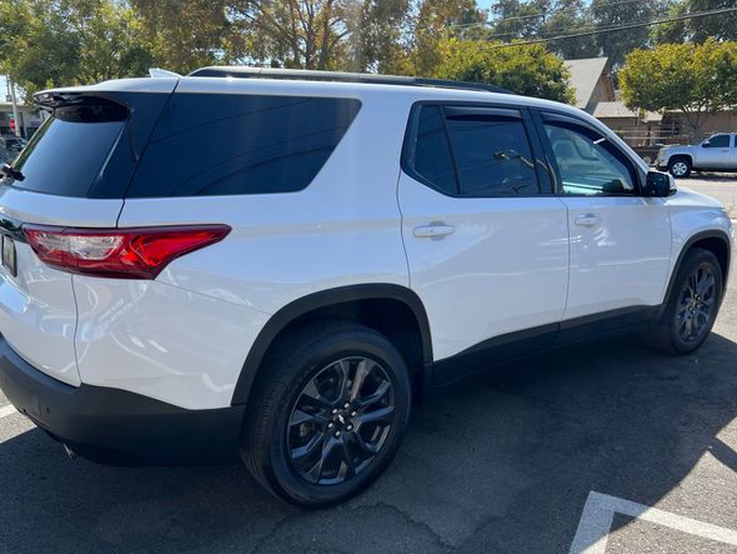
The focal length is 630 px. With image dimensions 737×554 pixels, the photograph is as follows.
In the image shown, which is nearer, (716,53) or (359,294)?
(359,294)

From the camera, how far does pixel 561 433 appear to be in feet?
11.9

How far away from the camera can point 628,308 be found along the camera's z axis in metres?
4.21

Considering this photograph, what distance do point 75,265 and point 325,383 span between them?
3.77 feet

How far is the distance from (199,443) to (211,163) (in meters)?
1.09

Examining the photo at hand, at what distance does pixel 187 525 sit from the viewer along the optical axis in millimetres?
2772

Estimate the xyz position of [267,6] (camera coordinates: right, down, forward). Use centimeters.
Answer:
(-262, -701, 1637)

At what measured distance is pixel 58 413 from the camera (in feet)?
7.70

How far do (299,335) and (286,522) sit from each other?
85 centimetres

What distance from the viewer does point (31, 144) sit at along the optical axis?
3.02m

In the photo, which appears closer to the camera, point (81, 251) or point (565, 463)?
point (81, 251)

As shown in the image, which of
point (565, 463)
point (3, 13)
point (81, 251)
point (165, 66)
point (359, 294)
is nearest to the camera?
point (81, 251)

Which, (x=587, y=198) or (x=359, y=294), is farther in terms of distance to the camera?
(x=587, y=198)

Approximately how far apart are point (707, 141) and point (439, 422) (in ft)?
79.6

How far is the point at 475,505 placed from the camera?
2938 mm

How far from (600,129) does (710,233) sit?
1357 millimetres

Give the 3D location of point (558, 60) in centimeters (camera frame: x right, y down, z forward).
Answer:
(966, -1096, 3215)

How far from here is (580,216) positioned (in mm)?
3676

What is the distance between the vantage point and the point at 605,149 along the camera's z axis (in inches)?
161

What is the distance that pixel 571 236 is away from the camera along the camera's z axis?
3.64 meters

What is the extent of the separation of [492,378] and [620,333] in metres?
0.90

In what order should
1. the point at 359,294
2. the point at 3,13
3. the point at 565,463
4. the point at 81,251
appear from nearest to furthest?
the point at 81,251 < the point at 359,294 < the point at 565,463 < the point at 3,13

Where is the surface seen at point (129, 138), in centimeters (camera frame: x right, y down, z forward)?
(-89, -51, 233)
